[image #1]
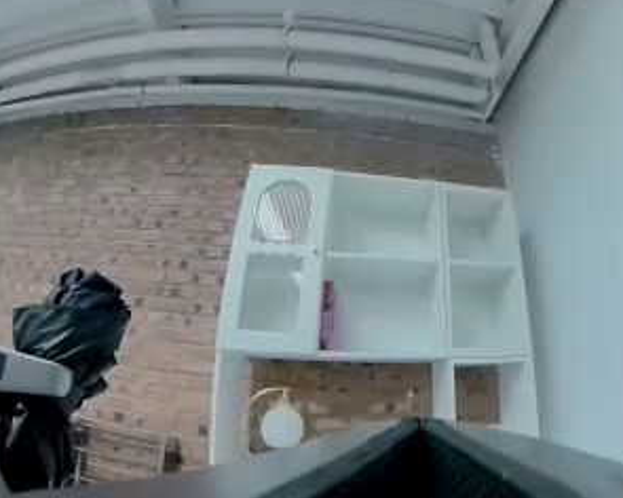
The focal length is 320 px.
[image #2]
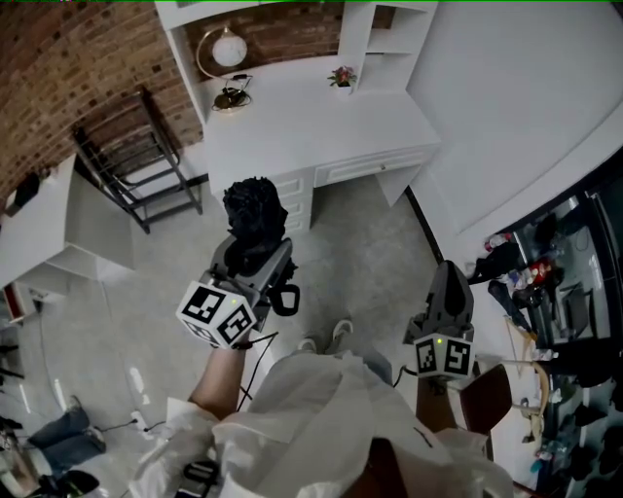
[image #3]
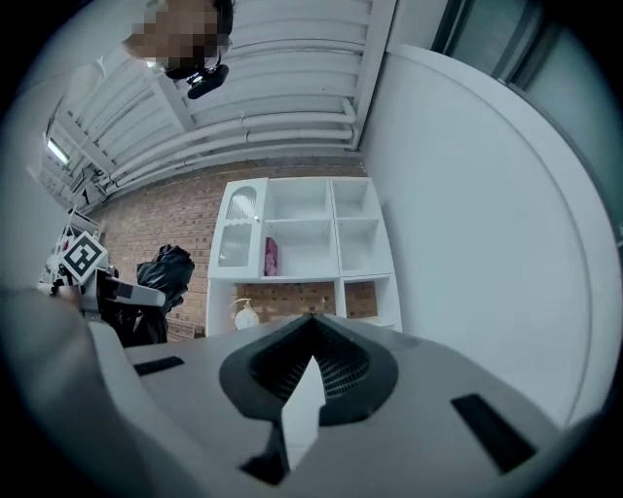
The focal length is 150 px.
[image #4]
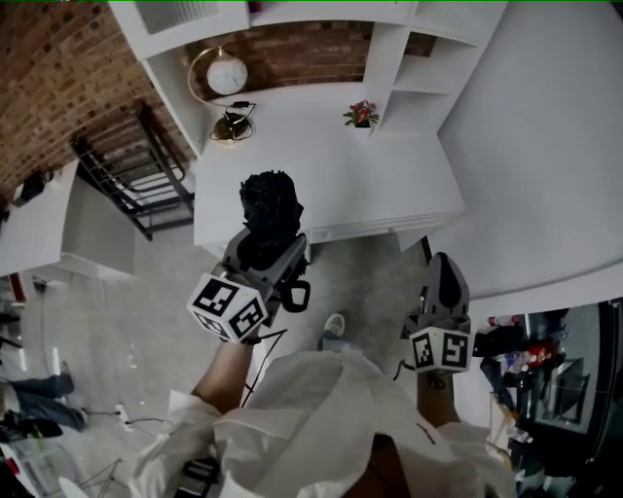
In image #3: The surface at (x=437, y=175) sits 0.56m from the camera.
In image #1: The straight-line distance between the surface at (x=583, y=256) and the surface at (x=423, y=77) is 1.16m.
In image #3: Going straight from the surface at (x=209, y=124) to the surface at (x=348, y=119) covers 1.62m.
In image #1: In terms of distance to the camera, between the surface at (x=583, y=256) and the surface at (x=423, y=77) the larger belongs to the surface at (x=423, y=77).
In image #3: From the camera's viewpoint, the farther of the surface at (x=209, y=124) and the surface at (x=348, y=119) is the surface at (x=209, y=124).
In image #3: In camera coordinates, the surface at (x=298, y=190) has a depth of 1.05m.
